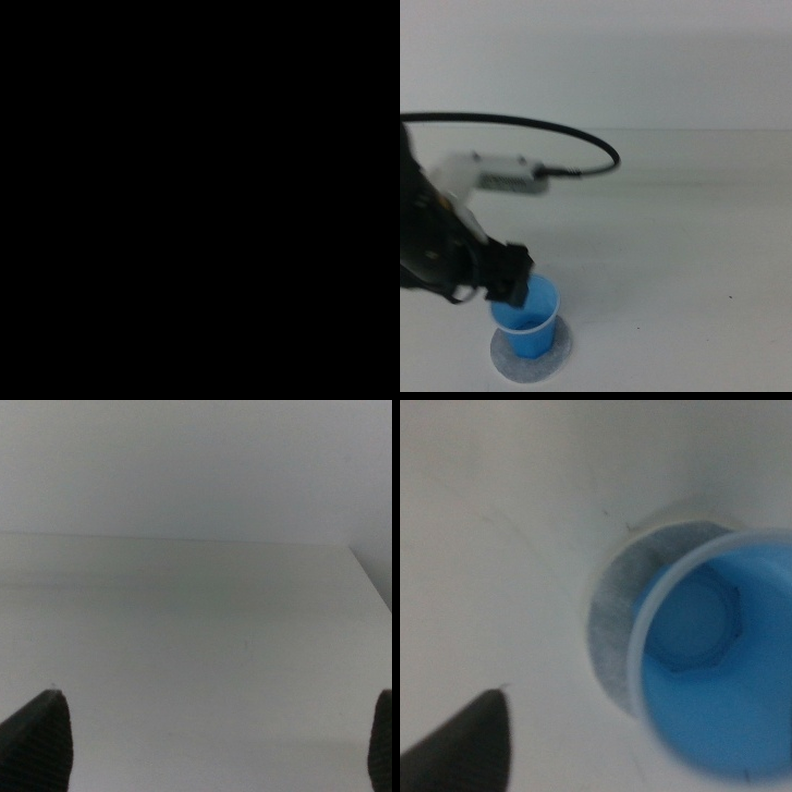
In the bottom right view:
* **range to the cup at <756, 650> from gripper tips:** 3.8 inches.
